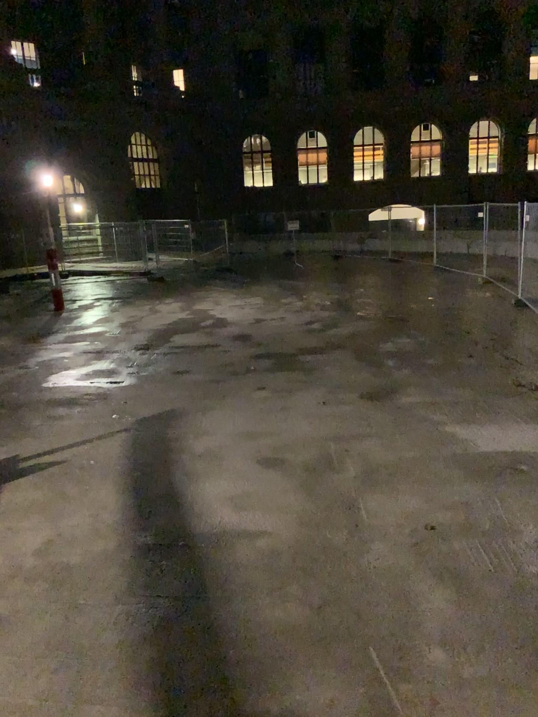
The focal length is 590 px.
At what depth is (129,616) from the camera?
3.16 meters

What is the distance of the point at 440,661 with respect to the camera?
9.10ft

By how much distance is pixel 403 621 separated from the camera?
9.91ft

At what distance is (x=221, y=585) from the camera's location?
3355 millimetres

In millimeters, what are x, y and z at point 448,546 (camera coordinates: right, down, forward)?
(1092, 1183, 3598)

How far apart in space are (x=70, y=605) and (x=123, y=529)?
735 millimetres

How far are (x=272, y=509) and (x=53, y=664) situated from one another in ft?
5.52

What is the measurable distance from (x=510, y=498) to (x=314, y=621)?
5.90 feet

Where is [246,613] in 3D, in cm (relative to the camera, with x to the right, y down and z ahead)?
(-11, 138, 313)

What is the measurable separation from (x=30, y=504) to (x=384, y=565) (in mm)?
2578

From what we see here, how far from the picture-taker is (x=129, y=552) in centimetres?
371

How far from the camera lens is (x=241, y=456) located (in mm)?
4977

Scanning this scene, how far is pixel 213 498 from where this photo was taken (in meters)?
4.30

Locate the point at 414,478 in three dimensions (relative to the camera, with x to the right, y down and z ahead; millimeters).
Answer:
(1093, 955, 4426)

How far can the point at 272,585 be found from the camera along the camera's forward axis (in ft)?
10.9

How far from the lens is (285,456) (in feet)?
16.3
